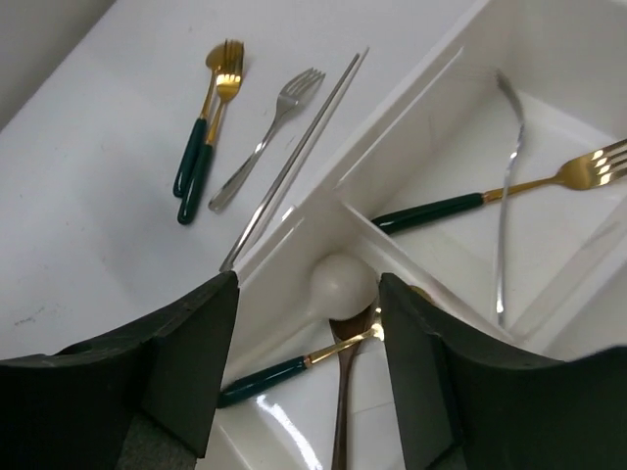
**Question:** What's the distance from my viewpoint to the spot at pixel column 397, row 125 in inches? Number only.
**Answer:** 9.5

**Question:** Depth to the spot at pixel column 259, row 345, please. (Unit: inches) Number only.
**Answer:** 11.5

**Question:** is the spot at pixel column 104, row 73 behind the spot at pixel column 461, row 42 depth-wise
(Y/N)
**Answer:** Y

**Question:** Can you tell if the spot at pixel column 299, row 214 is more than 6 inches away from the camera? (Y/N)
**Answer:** Y

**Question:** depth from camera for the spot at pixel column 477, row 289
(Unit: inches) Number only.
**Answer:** 10.3

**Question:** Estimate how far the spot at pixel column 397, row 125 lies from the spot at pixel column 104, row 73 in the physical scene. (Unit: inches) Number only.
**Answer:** 16.2

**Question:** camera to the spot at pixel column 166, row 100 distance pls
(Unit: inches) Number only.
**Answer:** 16.5

